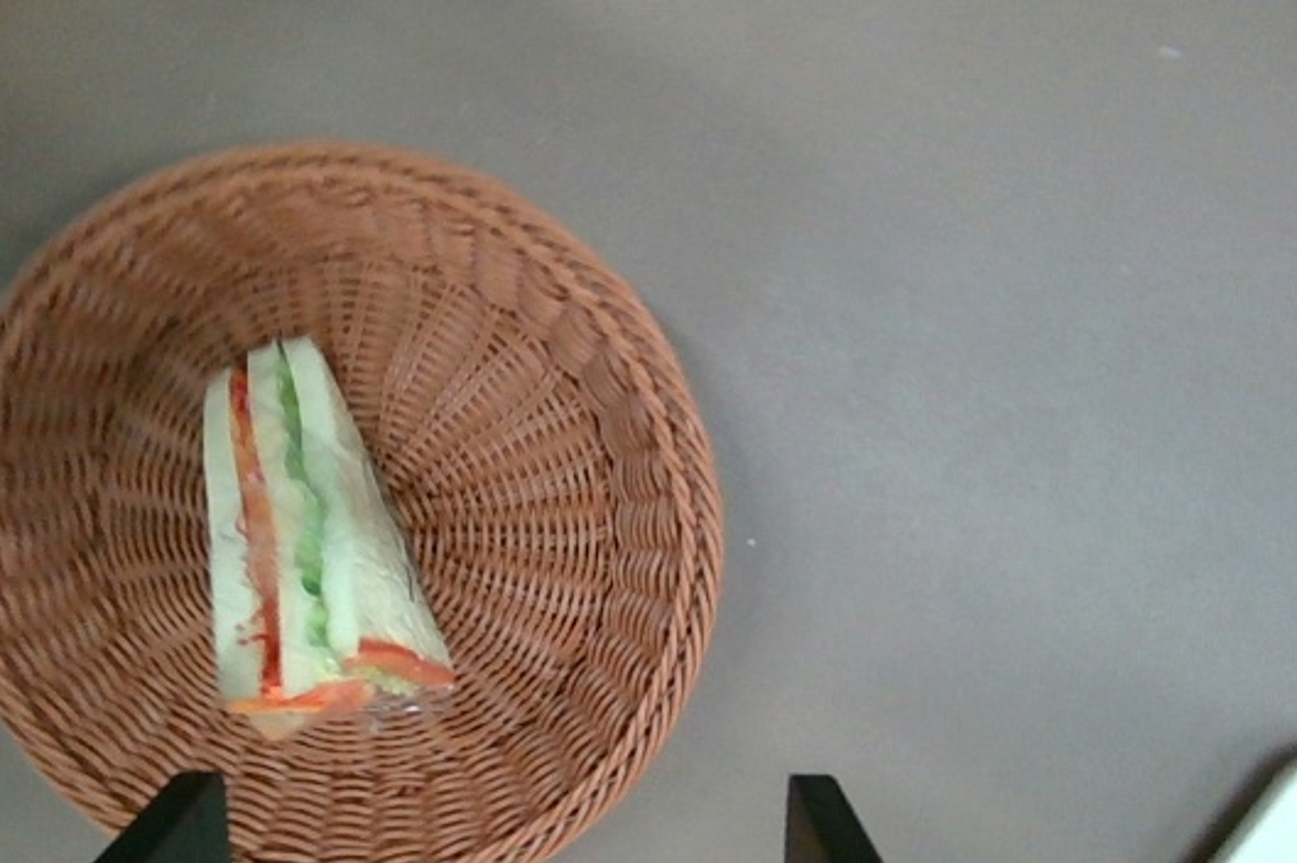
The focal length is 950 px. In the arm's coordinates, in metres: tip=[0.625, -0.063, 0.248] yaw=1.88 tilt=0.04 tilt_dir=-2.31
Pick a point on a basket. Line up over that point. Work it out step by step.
Basket: at (579, 498)
Spot straight below the gripper: (563, 539)
Gap right in the image ≈ 0.006 m
Gap up in the image ≈ 0.017 m
Image right, in the arm's axes = (cos(yaw), sin(yaw)) = (cos(1.88), sin(1.88)) = (-0.304, 0.953)
Image up, in the arm's axes = (-sin(yaw), cos(yaw)) = (-0.953, -0.304)
Move = gap right * image right + gap up * image up = 0.006 * (-0.304, 0.953) + 0.017 * (-0.953, -0.304) = (-0.018, 0.001) m
New position = tip + move = (0.625, -0.063) + (-0.018, 0.001) = (0.607, -0.062) m
Distance to move = sqrt((-0.018)^2 + 0.001^2) = 0.018 m
Lined up before the move (within 0.02 m)? 0.018 < 0.02, so yes
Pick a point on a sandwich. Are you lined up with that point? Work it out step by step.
Sandwich: at (305, 543)
Spot straight below the gripper: (563, 539)
Gap right in the image ≈ -0.080 m
Gap up in the image ≈ 0.015 m
Image right, in the arm's axes = (cos(yaw), sin(yaw)) = (cos(1.88), sin(1.88)) = (-0.304, 0.953)
Image up, in the arm's axes = (-sin(yaw), cos(yaw)) = (-0.953, -0.304)
Move = gap right * image right + gap up * image up = -0.080 * (-0.304, 0.953) + 0.015 * (-0.953, -0.304) = (0.010, -0.081) m
New position = tip + move = (0.625, -0.063) + (0.010, -0.081) = (0.635, -0.144) m
Distance to move = sqrt(0.010^2 + (-0.081)^2) = 0.082 m
Lined up (within 0.02 m)? 0.082 >= 0.02, so no
